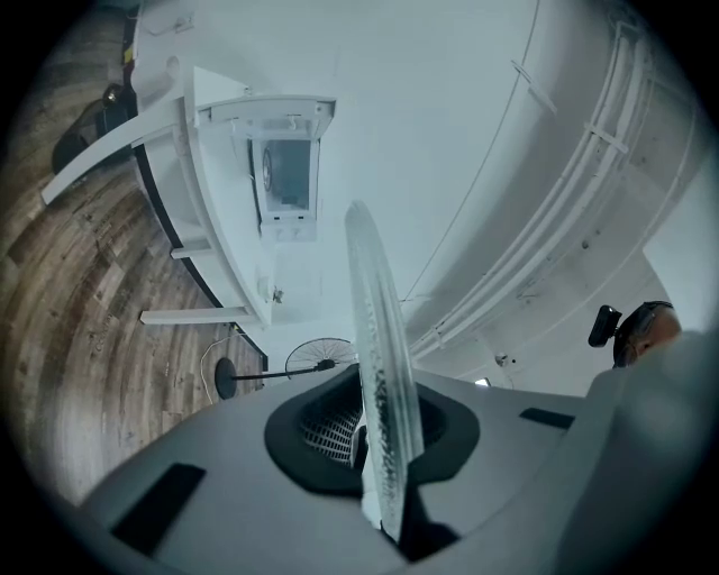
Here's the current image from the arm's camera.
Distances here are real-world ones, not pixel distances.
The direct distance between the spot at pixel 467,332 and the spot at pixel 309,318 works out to 7.8 feet.
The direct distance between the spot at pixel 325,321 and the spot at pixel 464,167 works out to 6.9 feet.
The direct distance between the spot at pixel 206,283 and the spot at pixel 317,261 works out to 3.2 feet.
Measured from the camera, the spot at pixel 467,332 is 7.8 feet away.
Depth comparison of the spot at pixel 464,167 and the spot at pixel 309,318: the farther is the spot at pixel 309,318.
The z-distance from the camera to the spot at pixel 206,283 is 3.7 feet.
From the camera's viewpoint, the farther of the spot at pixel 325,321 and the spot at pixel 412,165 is the spot at pixel 325,321.
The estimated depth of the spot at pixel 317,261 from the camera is 4.3 feet.
